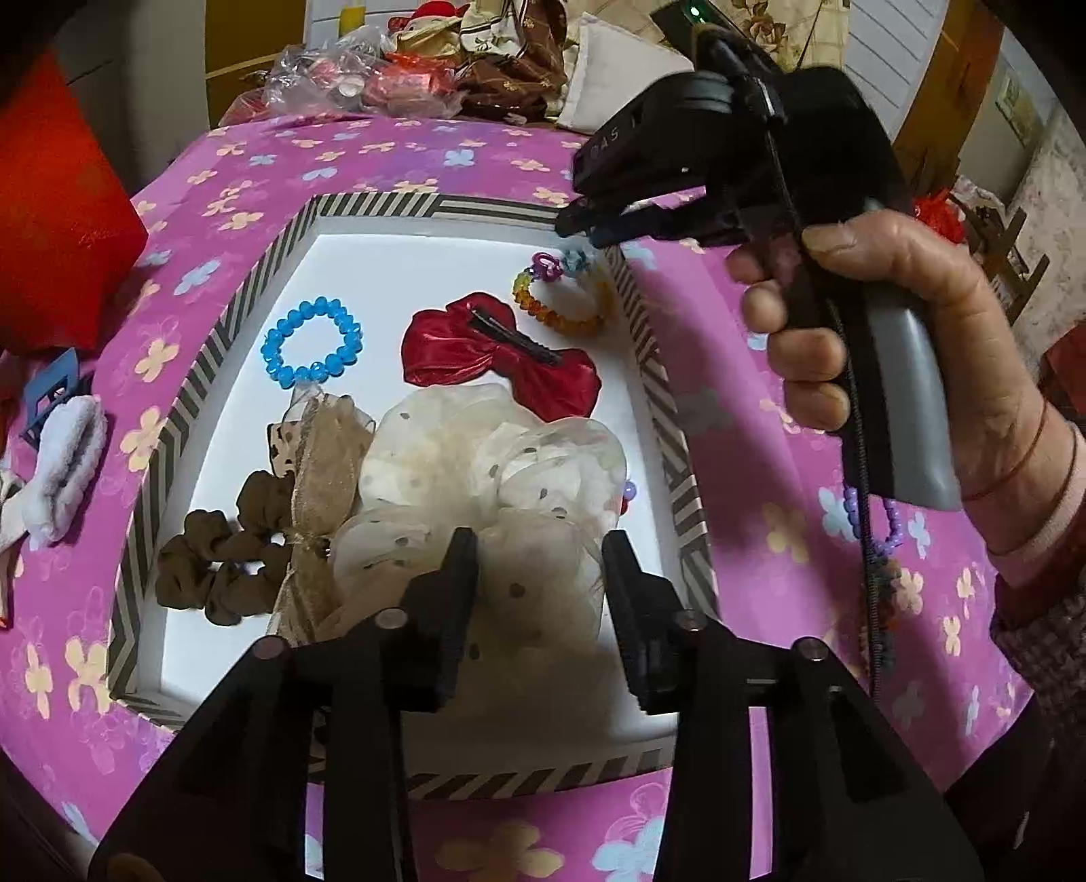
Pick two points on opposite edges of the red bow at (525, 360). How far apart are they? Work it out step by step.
Real span ≈ 10.7 cm
Endpoints: (407, 327), (600, 381)
Span in pixels = √((600 - 407)² + (381 - 327)²) = 200 px
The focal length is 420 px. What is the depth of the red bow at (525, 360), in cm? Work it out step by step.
Distance = focal length · real span / span in pixels = 420 · 10.7 / 200 = 22.5 cm
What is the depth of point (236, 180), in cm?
32.2
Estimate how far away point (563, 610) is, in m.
0.11
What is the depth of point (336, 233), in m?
0.27
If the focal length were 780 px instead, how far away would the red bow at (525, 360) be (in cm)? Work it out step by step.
Distance = focal length · real span / span in pixels = 780 · 10.7 / 200 = 41.7 cm
